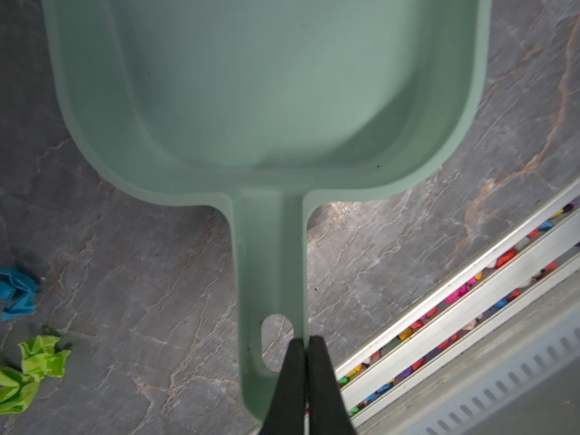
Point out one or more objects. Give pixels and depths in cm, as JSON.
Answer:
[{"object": "dustpan", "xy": [269, 94], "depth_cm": 10.7}]

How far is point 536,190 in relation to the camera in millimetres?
134

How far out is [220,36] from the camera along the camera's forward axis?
102 mm

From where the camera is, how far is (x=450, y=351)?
17.8cm

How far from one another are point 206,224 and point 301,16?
0.101m

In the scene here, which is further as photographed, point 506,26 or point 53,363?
point 53,363

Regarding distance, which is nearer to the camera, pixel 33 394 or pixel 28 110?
pixel 28 110

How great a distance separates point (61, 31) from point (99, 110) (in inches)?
0.92

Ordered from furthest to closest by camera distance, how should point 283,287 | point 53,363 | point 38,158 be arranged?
point 53,363
point 38,158
point 283,287

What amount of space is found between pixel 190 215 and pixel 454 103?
0.125 metres

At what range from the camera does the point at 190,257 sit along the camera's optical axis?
140 mm

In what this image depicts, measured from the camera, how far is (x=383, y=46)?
0.326 ft

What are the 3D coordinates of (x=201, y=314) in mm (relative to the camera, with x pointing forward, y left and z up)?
(153, 54, -55)

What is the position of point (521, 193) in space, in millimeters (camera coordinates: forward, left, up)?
(134, -133, 13)

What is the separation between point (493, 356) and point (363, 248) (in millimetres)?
139

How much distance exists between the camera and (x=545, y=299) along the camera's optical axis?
0.163m

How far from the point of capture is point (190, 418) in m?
0.184

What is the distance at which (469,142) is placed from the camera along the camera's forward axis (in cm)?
12.3
